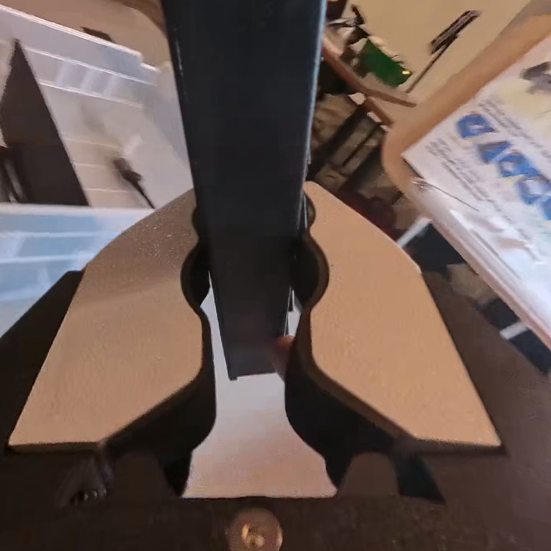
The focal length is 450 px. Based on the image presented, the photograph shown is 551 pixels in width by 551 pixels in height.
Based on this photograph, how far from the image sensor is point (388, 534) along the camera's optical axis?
0.054 meters

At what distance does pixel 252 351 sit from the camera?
5.30 inches

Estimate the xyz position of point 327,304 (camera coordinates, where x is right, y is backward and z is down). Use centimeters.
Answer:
(1.0, -8.8, 0.5)

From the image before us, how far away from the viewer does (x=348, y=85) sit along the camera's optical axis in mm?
1840

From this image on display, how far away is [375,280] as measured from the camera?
0.307 ft

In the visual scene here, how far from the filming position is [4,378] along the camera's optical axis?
7.2cm

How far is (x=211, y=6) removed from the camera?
56 millimetres

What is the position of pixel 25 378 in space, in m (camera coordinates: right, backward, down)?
(-0.040, -0.073, 0.016)

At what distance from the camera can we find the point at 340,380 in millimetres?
74

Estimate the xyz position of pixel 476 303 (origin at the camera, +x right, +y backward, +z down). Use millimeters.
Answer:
(1246, -2899, 143)

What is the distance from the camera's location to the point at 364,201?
2123 mm

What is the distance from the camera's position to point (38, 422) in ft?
0.220
